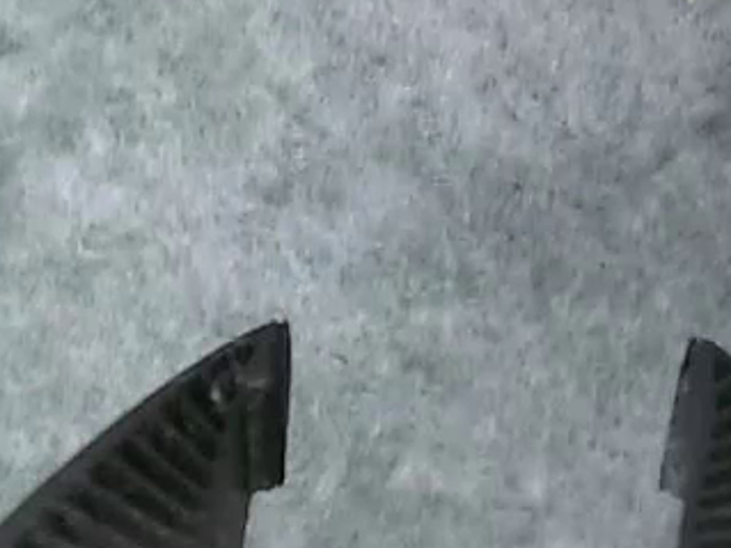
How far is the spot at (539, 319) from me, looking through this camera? 200 millimetres.
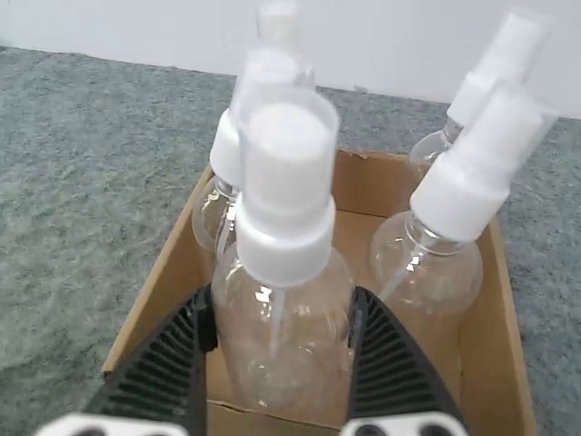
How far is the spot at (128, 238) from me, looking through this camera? 252 millimetres.
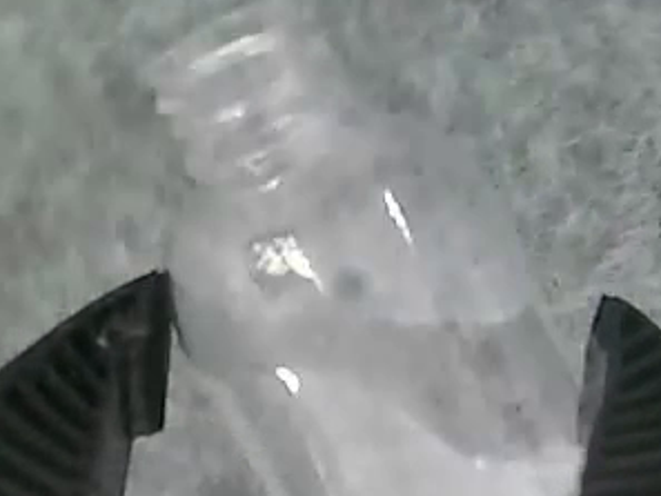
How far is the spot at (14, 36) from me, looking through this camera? 126 millimetres.
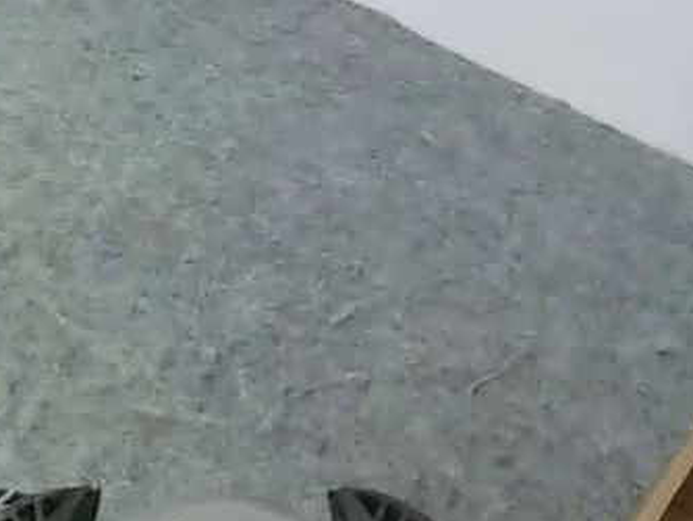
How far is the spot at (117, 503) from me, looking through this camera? 299 millimetres.
